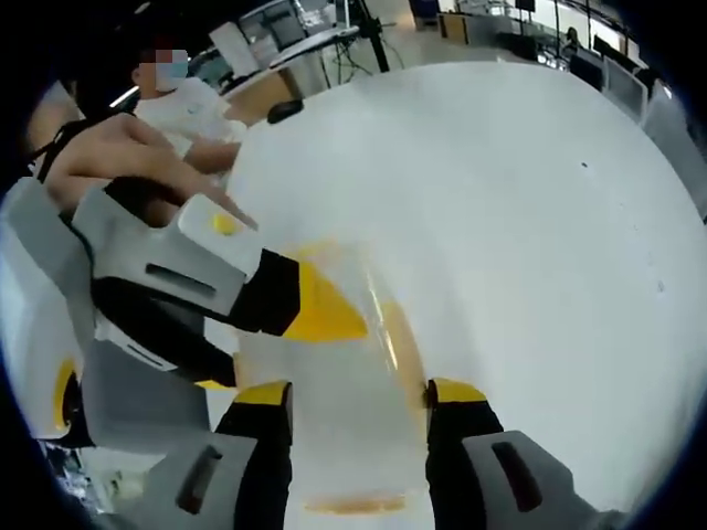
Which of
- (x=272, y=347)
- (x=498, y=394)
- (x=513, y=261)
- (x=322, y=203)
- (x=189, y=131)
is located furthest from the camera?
(x=189, y=131)

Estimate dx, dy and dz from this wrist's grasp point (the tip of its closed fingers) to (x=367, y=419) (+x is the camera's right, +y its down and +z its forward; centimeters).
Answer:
(-0.3, 6.9, 4.2)

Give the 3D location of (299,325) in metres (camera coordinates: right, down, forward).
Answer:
(-0.021, 0.019, 0.082)

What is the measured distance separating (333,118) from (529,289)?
434 millimetres

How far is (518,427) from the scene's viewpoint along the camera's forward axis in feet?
0.41

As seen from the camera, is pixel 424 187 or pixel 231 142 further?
pixel 231 142

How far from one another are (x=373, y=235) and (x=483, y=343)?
150 millimetres

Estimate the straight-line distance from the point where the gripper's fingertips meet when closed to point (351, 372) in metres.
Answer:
0.07

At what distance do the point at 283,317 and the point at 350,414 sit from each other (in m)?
0.15

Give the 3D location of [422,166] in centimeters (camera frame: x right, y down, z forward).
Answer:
(8.1, -13.3, 26.5)

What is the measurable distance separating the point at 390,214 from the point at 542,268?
170mm

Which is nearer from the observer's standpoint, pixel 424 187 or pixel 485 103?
pixel 424 187

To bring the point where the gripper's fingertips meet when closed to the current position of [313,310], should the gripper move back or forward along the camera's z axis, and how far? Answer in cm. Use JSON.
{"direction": "back", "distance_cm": 4.7}

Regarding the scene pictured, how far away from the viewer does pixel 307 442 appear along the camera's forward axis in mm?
173

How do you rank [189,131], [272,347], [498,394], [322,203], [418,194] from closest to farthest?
[498,394] → [272,347] → [418,194] → [322,203] → [189,131]

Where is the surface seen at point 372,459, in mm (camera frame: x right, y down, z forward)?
(13, 161, 152)

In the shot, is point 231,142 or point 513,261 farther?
point 231,142

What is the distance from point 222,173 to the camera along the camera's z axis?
668 mm

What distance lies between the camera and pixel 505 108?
11.05 inches

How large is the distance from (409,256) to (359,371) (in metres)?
0.12

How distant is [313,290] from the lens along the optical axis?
82 mm

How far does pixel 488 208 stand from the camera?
0.21 metres

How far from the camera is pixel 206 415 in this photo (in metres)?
0.21

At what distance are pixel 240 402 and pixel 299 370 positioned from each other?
13.9 cm

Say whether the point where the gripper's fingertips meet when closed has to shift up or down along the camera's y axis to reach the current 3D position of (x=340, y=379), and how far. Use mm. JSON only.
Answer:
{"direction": "down", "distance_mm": 39}

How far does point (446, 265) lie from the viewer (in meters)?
0.21

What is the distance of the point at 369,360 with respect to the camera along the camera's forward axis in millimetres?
191
